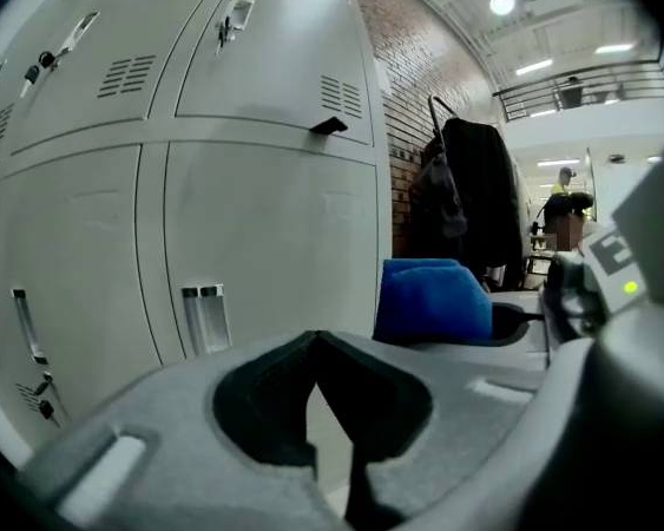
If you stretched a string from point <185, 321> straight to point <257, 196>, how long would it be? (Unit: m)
Roughly 0.153 m.
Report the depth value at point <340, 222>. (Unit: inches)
Looks like 8.7 in.
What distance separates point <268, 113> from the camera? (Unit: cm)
Maybe 15.4 cm.
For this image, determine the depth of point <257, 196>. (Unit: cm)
I'd say 16.7 cm.
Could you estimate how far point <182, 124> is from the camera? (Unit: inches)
Point <182, 124> sits about 4.4 in away.
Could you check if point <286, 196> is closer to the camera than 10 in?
Yes.
